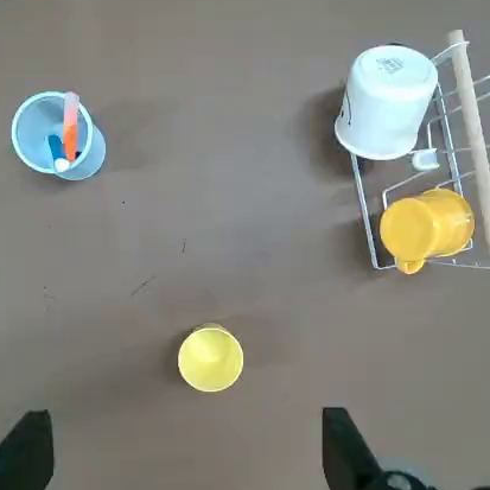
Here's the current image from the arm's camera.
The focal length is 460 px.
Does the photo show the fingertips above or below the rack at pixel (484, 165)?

below

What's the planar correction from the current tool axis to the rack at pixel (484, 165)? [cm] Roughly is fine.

27 centimeters to the right / 10 centimeters up

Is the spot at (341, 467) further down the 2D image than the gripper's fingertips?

yes

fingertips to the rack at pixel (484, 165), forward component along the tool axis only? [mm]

around 302 millimeters

